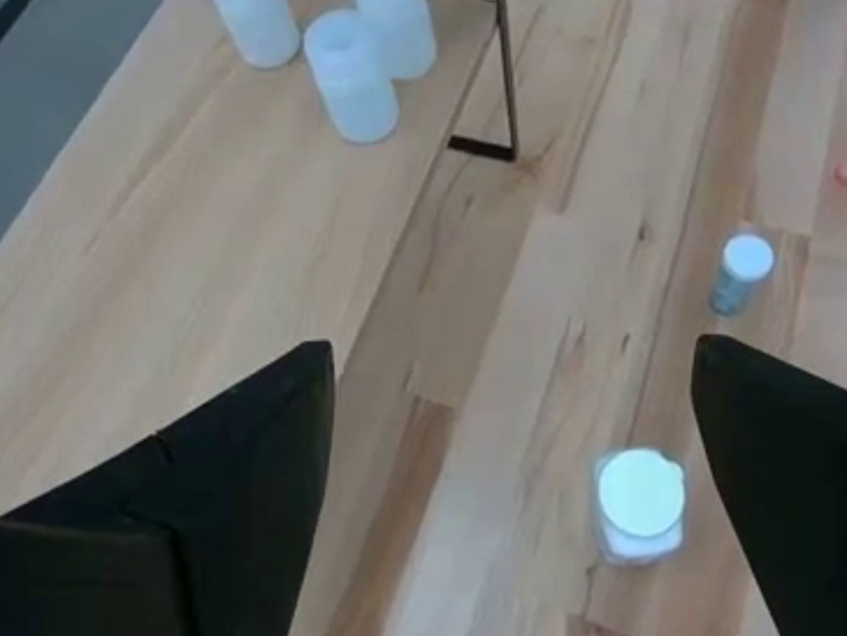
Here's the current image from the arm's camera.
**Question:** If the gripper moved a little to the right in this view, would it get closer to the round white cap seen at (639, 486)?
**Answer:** Yes.

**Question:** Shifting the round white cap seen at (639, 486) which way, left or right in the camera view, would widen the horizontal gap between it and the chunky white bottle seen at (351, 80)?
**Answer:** Right.

